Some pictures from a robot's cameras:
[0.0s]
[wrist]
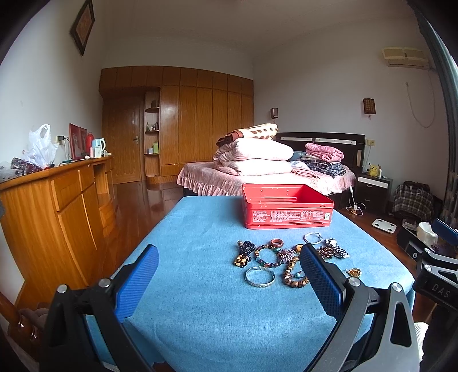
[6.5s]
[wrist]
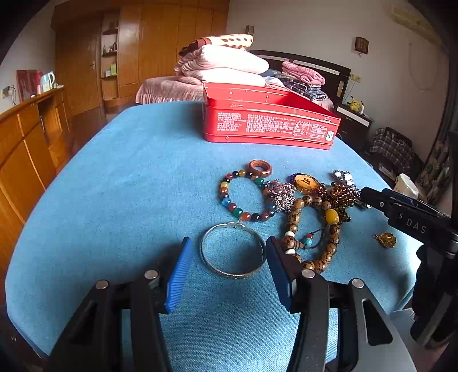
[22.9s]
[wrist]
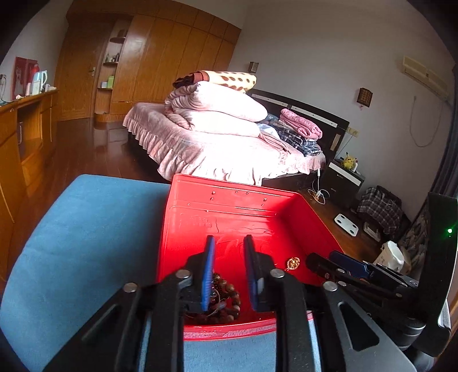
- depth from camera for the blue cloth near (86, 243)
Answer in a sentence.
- The range from the camera to the blue cloth near (86, 243) is 0.18 m.
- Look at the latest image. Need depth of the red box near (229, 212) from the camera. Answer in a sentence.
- The distance between the lens and the red box near (229, 212) is 0.34 m.
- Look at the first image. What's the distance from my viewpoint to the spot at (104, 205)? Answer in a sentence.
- Relative to the camera, the spot at (104, 205) sits at a depth of 1.31 m.
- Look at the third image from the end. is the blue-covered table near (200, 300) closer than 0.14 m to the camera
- no
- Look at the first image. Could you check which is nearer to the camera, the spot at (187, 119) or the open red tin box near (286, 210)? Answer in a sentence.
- Comparing how far the spot at (187, 119) and the open red tin box near (286, 210) are from the camera, the nearer is the open red tin box near (286, 210).
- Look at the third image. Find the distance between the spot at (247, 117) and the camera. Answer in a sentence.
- The camera is separated from the spot at (247, 117) by 1.18 m.
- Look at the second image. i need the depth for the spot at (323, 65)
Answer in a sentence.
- The spot at (323, 65) has a depth from the camera of 1.74 m.
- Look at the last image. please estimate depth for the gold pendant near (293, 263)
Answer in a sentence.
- The gold pendant near (293, 263) is at a depth of 0.26 m.
